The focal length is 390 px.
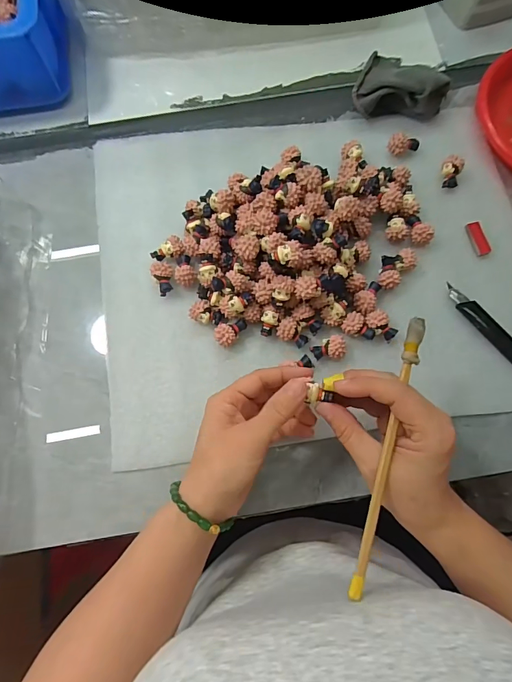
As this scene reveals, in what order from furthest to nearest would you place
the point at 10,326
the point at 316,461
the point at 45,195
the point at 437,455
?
the point at 45,195 > the point at 10,326 > the point at 316,461 > the point at 437,455

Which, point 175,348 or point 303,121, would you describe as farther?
point 303,121

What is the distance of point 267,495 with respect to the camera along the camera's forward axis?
1.073 feet

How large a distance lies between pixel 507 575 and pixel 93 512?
31.1 cm

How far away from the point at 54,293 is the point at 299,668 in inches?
13.95

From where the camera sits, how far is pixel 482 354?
1.119ft

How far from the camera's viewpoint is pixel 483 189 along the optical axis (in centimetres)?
38.5

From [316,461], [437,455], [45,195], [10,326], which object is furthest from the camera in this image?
[45,195]

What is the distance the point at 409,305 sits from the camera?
358mm

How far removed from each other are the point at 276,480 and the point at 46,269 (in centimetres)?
29.9

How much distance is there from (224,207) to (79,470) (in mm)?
263

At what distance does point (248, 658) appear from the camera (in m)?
0.203

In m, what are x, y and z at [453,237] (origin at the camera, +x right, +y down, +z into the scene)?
(0.189, -0.100, 0.375)

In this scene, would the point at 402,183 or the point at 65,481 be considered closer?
the point at 65,481

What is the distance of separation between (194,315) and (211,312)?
16 millimetres

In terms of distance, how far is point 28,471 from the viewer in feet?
1.106

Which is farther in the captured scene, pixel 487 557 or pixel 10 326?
pixel 10 326

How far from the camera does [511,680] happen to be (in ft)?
0.583

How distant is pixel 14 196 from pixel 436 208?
1.400ft

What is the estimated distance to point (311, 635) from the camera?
0.697 feet

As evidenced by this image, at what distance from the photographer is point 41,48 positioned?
386 mm

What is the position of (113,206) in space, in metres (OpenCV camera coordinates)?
(-0.145, -0.137, 0.397)

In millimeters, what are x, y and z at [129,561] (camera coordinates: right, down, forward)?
(-85, 149, 264)
